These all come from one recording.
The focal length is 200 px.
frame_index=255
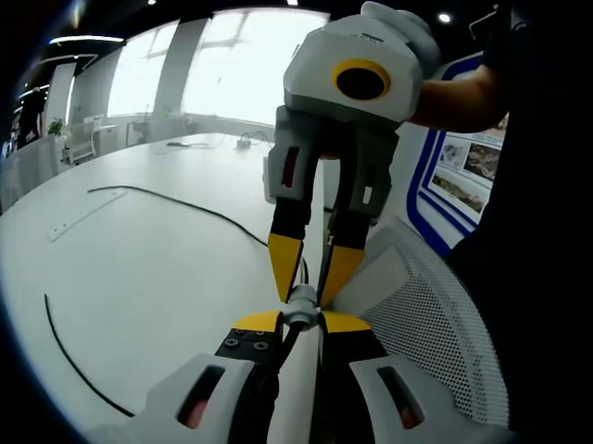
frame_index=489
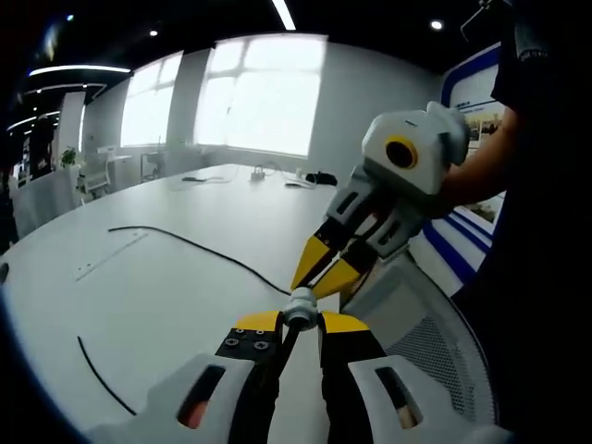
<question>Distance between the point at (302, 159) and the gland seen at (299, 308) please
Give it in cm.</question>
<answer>238.0 cm.</answer>
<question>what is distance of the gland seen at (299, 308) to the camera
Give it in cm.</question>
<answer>11.4 cm.</answer>
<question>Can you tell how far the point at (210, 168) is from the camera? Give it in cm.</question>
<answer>162.8 cm.</answer>
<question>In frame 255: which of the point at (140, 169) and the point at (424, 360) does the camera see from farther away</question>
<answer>The point at (140, 169).</answer>
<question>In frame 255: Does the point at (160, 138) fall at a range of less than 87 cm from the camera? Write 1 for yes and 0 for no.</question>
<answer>0</answer>
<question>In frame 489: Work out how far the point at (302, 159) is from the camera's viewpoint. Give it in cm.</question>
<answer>234.0 cm.</answer>
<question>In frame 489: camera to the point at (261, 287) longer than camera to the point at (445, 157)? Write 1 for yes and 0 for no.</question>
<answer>1</answer>
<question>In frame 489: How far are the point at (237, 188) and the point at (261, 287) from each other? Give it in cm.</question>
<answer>85.6 cm.</answer>
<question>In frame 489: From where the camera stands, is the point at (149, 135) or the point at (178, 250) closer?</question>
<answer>The point at (178, 250).</answer>
